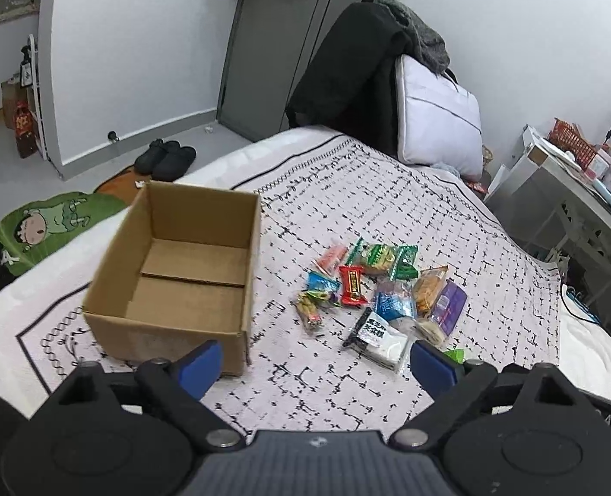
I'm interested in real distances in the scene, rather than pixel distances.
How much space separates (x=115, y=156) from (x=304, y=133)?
0.98 meters

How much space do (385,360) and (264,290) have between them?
167 mm

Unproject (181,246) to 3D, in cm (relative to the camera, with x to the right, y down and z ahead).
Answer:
(-16.5, -0.4, 40.4)

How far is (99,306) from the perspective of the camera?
252mm

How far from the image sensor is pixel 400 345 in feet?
1.14

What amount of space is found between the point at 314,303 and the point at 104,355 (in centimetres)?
25.2

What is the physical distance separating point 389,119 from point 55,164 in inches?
52.09

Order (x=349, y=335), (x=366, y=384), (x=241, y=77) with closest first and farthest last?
1. (x=366, y=384)
2. (x=349, y=335)
3. (x=241, y=77)

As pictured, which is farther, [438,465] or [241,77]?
[241,77]

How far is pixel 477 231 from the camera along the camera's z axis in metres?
0.59

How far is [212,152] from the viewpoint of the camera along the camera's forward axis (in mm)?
1396

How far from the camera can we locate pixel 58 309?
290mm

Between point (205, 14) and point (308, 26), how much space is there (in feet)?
1.57

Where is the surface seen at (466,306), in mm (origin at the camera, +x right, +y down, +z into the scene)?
(242, 85, 433)

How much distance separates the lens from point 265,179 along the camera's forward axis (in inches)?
21.40

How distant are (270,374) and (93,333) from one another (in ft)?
0.59

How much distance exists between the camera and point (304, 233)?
1.553ft

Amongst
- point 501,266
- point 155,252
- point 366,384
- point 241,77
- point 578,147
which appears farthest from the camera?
point 241,77

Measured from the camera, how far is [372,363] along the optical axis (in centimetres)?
34.1

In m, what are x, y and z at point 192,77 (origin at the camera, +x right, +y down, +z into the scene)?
(-0.540, -0.817, 1.314)

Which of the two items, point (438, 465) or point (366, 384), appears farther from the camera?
point (366, 384)

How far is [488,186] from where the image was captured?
0.90 m

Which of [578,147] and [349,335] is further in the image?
[578,147]
